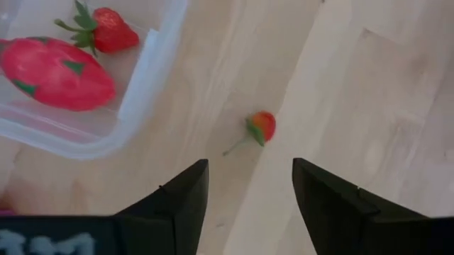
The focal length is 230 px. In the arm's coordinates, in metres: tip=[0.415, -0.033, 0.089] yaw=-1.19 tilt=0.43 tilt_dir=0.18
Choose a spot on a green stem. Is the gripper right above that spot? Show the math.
Green stem: pixel (245, 140)
Where the gripper would land: (230, 155)
Gap right in the image ≈ 0.013 m
Gap up in the image ≈ 0.014 m
Image right, in the arm's axes = (cos(yaw), sin(yaw)) = (cos(-1.19), sin(-1.19)) = (0.372, -0.928)
Image up, in the arm's axes = (-sin(yaw), cos(yaw)) = (0.928, 0.372)
Move = gap right * image right + gap up * image up = 0.013 * (0.372, -0.928) + 0.014 * (0.928, 0.372) = (0.018, -0.007) m
Target = tip + move = (0.415, -0.033) + (0.018, -0.007) = (0.433, -0.040) m
Distance to move = sqrt(0.018^2 + (-0.007)^2) = 0.019 m
Lined up (within 0.02 m)? 0.019 < 0.02, so yes
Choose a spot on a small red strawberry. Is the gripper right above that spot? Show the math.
Small red strawberry: pixel (260, 121)
Where the gripper would land: (230, 155)
Gap right in the image ≈ 0.025 m
Gap up in the image ≈ 0.030 m
Image right, in the arm's axes = (cos(yaw), sin(yaw)) = (cos(-1.19), sin(-1.19)) = (0.372, -0.928)
Image up, in the arm's axes = (-sin(yaw), cos(yaw)) = (0.928, 0.372)
Move = gap right * image right + gap up * image up = 0.025 * (0.372, -0.928) + 0.030 * (0.928, 0.372) = (0.037, -0.012) m
Target = tip + move = (0.415, -0.033) + (0.037, -0.012) = (0.452, -0.045) m
Distance to move = sqrt(0.037^2 + (-0.012)^2) = 0.039 m
Lined up (within 0.02 m)? 0.039 >= 0.02, so no
